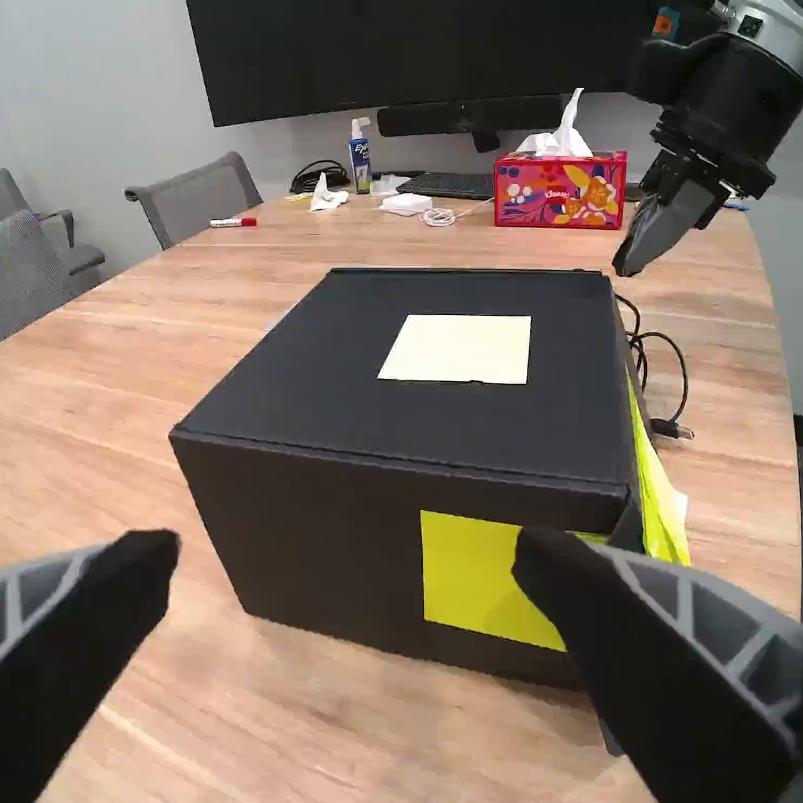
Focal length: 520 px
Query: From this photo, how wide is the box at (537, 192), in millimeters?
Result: That'd be about 120 mm.
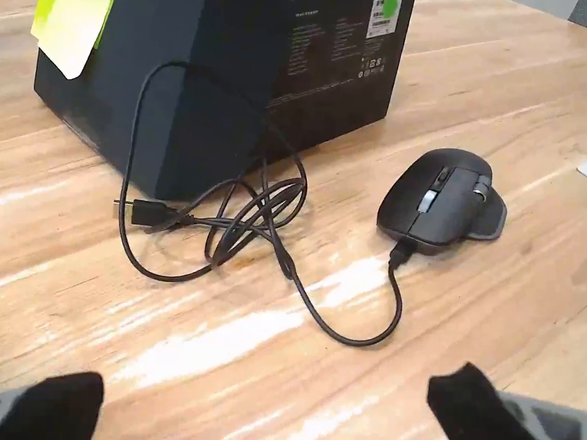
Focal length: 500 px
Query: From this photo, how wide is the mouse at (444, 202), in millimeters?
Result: That'd be about 78 mm.
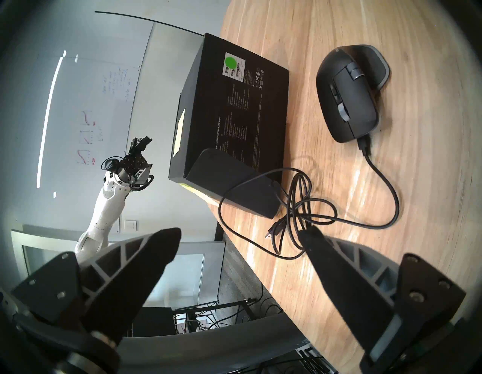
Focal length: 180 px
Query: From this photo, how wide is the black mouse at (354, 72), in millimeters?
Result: That'd be about 66 mm.
